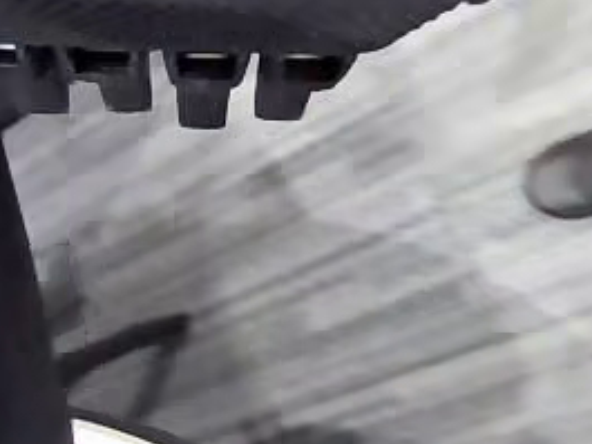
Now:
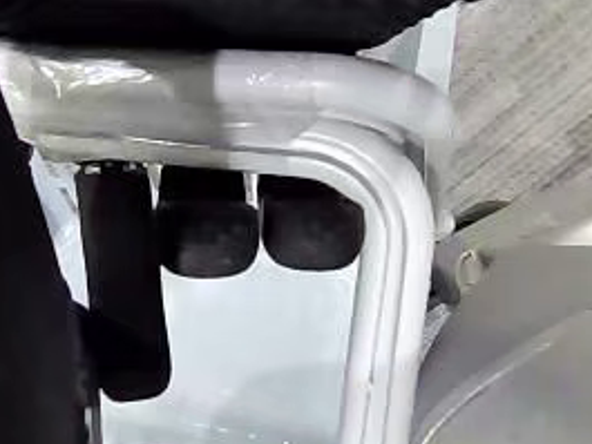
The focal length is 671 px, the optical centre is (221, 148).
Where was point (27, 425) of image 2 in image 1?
on the gripper
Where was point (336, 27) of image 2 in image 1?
on the gripper
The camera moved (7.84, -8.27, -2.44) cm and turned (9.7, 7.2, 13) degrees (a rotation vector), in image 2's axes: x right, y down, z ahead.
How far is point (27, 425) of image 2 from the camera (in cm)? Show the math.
Match in image 1: it moves with the camera, so can't triangulate
Estimated depth ~ 8.1 cm
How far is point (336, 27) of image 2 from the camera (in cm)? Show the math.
Match in image 1: it moves with the camera, so can't triangulate
Estimated depth ~ 8.1 cm
